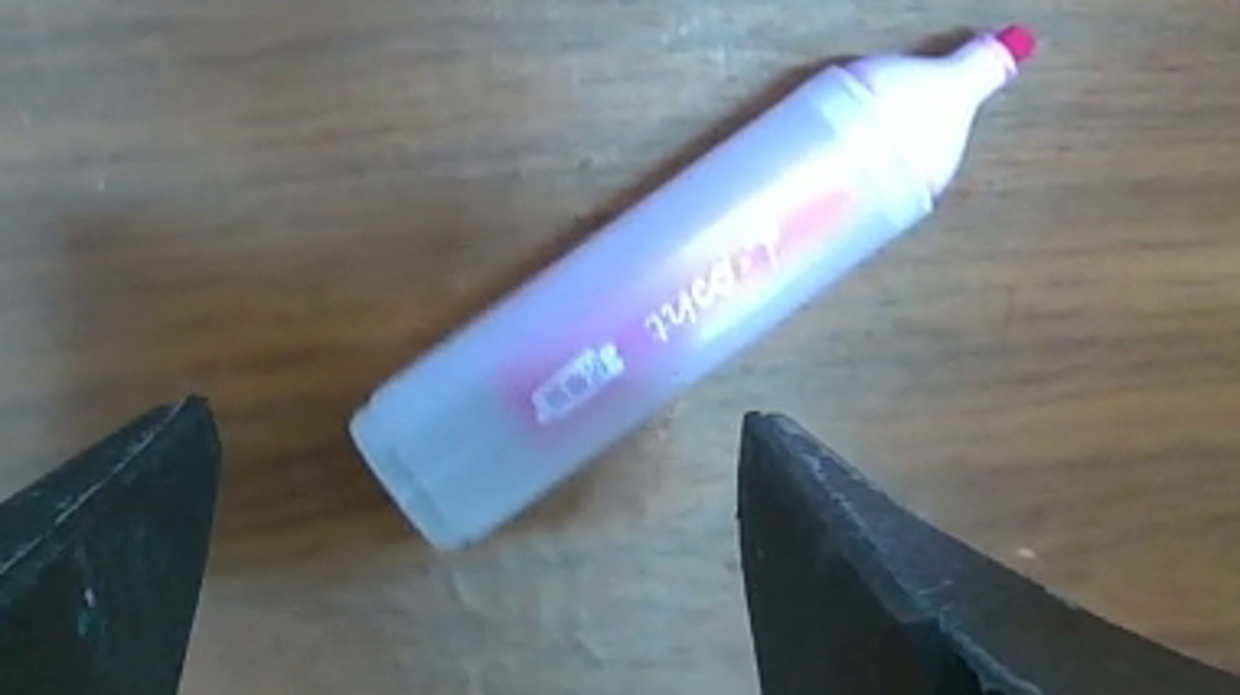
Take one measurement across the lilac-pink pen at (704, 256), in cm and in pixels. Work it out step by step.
Actual span: about 10.6 cm
Edges: (385, 490), (1022, 24)
Span in pixels = sqrt((1022 - 385)^2 + (490 - 24)^2) = 789 px
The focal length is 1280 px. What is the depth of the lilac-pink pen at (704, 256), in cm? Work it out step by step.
Depth = focal length * actual span / span in pixels = 1280 * 10.6 / 789 = 17.2 cm
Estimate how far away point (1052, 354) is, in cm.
18.6
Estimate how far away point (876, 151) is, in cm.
16.3
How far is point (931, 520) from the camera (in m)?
0.187
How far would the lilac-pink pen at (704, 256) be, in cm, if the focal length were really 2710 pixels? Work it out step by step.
Depth = focal length * actual span / span in pixels = 2710 * 10.6 / 789 = 36.4 cm
